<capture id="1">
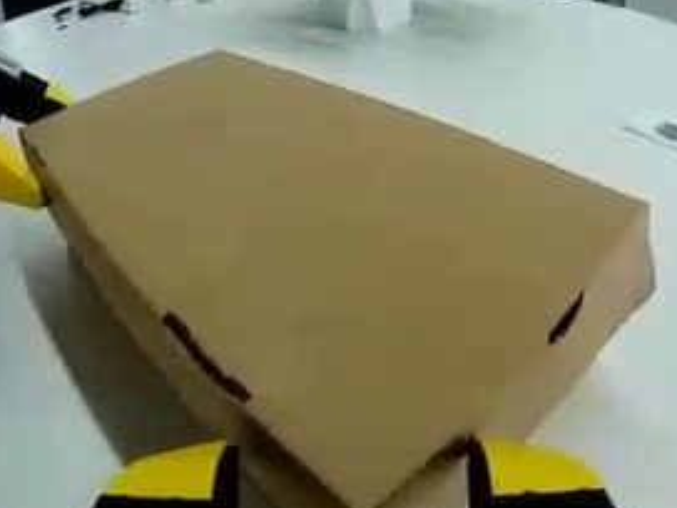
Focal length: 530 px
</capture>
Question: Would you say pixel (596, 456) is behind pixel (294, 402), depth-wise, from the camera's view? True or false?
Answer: true

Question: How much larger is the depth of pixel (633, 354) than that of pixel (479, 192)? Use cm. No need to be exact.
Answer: 6cm

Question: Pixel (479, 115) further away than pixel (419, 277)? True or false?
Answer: true

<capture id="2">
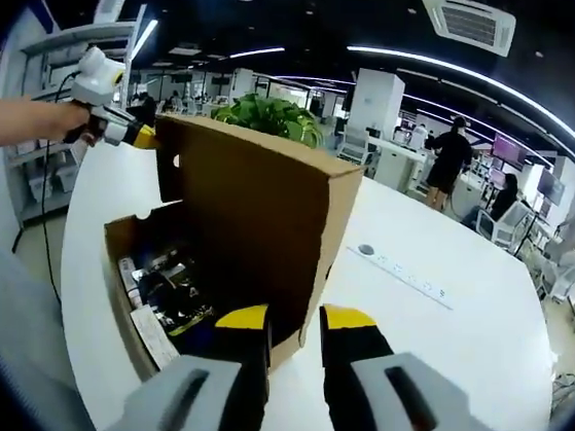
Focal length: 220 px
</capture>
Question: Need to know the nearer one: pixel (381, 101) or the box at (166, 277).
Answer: the box at (166, 277)

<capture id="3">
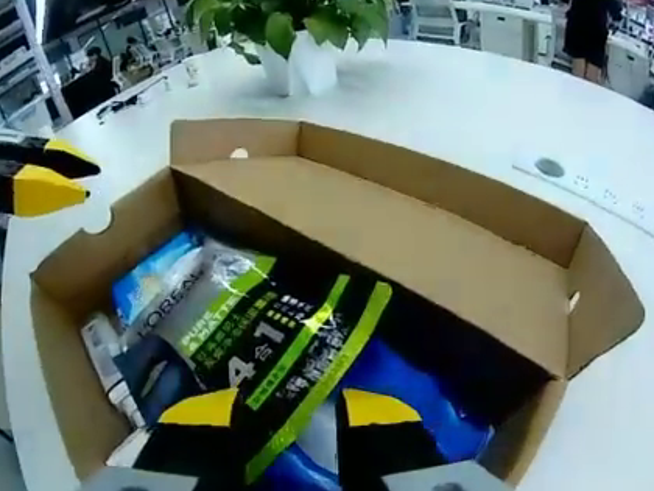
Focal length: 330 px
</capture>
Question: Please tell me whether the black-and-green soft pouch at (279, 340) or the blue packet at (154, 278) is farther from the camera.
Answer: the blue packet

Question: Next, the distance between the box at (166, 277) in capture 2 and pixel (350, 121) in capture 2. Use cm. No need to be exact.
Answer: 599cm

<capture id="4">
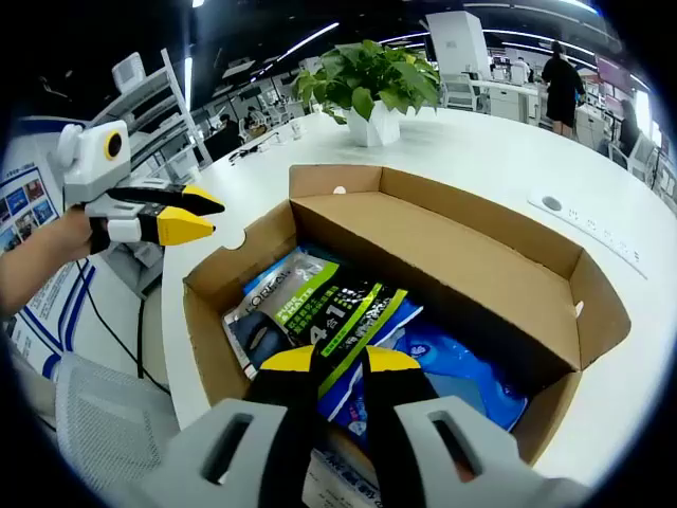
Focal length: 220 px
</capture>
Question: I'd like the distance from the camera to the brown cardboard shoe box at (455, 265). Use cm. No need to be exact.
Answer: 14cm

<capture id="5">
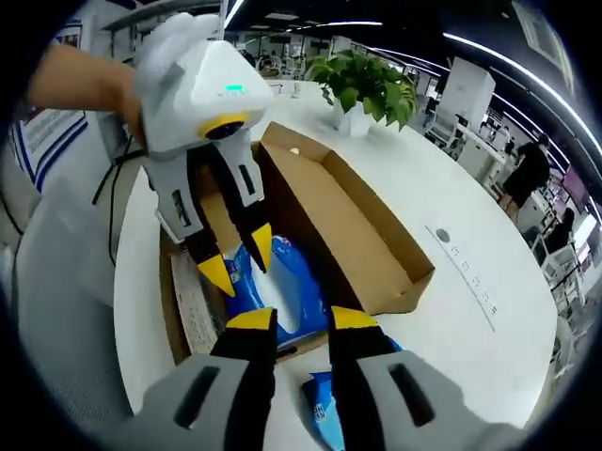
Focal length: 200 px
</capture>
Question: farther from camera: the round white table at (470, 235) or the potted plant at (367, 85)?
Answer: the potted plant

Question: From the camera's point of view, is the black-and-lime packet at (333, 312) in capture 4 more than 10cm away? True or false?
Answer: true

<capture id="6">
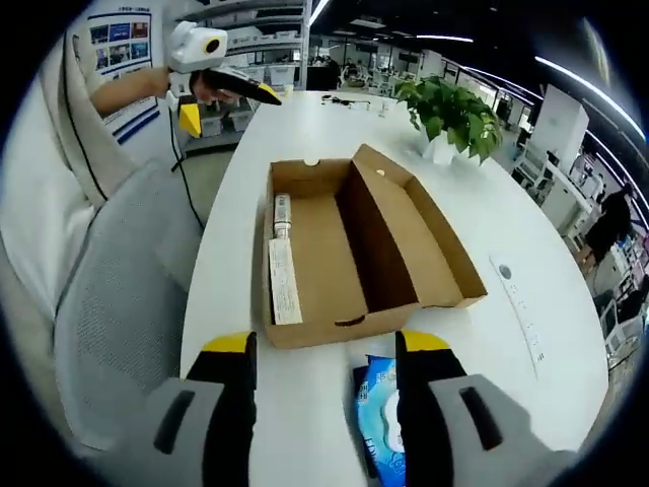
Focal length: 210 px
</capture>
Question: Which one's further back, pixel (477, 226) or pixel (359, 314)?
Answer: pixel (477, 226)

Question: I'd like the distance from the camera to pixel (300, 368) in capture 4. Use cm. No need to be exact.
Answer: 8cm

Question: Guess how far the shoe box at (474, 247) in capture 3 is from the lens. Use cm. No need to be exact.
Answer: 19cm

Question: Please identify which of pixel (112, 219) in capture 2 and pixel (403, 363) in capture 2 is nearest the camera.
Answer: pixel (403, 363) in capture 2

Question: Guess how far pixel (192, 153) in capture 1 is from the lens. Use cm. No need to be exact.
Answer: 21cm

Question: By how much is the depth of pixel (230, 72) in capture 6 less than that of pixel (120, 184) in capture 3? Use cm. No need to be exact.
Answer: 22cm

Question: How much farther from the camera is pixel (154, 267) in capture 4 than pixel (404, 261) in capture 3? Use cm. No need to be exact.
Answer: 172cm

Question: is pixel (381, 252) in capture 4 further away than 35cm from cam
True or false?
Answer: false

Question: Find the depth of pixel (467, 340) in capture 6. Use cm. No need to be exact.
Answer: 25cm

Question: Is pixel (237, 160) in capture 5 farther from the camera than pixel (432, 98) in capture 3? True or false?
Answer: false

